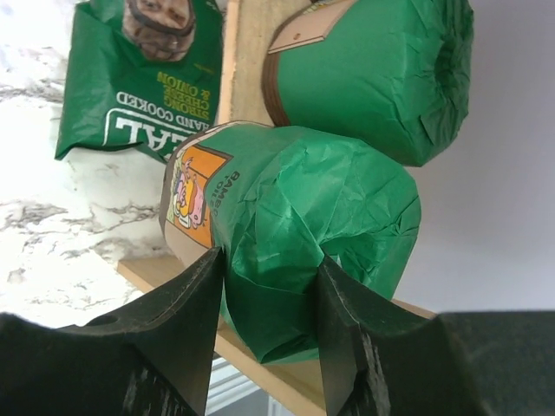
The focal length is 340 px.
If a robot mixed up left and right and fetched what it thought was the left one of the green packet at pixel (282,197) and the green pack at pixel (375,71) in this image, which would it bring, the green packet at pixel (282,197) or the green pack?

the green pack

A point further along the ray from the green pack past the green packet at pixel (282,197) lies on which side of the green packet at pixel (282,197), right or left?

left

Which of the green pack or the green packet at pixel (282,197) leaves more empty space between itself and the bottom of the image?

the green pack

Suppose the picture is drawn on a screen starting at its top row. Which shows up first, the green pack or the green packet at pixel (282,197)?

the green pack

